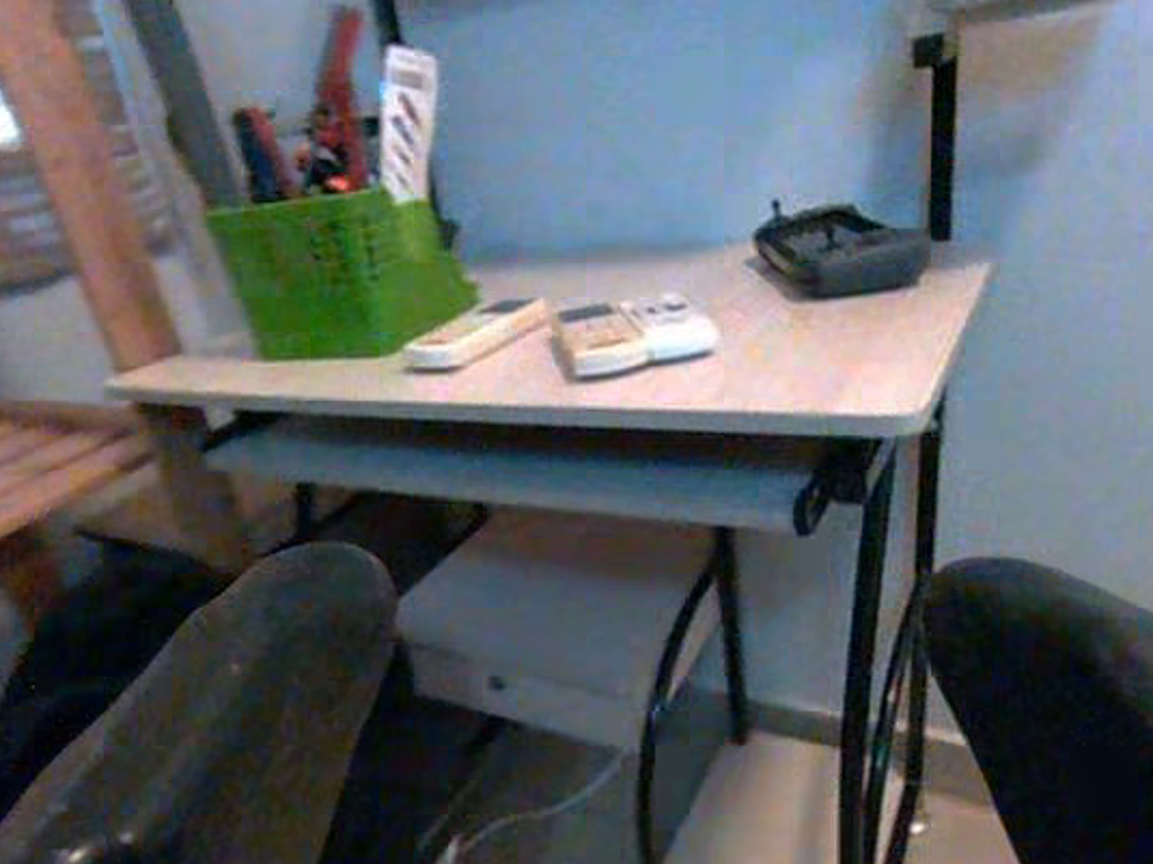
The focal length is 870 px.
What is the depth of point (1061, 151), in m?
0.685
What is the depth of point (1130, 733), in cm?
6.7
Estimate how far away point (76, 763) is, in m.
0.060
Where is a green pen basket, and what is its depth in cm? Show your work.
Position in the image: (339, 276)
Endpoints: (238, 290), (458, 260)
Size in the image = √((458 − 238)² + (290 − 260)²) = 222 px
True size ≈ 17.5 cm
Distance = focal length × true size ÷ size in the image = 870 × 17.5 ÷ 222 = 68.6 cm
